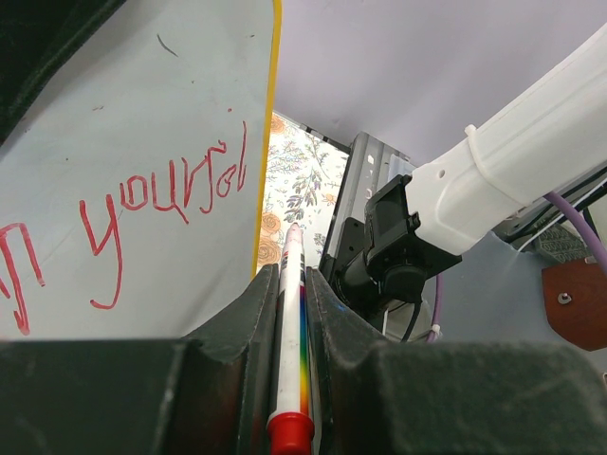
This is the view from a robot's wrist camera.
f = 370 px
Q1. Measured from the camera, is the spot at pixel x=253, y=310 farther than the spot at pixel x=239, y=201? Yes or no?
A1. no

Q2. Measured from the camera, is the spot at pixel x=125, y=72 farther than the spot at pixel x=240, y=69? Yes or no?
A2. no

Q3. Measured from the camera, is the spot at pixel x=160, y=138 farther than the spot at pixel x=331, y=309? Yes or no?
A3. yes

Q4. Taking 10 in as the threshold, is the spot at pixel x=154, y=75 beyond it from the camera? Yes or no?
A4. no

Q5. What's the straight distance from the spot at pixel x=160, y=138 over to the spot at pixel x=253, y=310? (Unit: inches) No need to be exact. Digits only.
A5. 4

